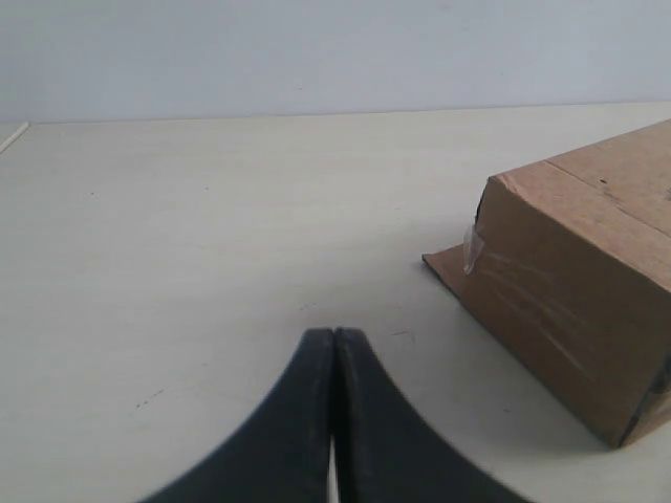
> Next: the surface at (138, 263) or the surface at (50, 17), which is closer to the camera? Answer in JSON.
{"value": "surface at (138, 263)"}
> Camera distance of the surface at (499, 70)? [cm] Answer in JSON.
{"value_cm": 62.9}
> How far away from the viewer does the surface at (617, 400) sit? [cm] Answer in JSON.
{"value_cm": 26.5}
